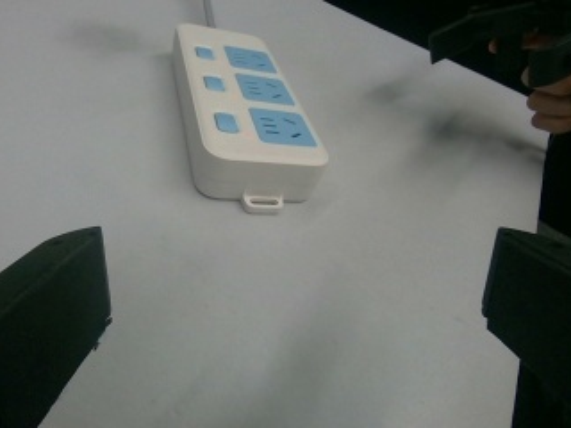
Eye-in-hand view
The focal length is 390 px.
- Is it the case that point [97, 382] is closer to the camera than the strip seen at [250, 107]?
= yes
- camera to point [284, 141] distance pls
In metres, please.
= 0.213
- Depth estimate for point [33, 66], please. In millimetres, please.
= 239
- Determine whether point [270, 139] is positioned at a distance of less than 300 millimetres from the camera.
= yes
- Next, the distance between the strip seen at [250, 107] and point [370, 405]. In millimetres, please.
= 166
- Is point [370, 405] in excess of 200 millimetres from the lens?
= no
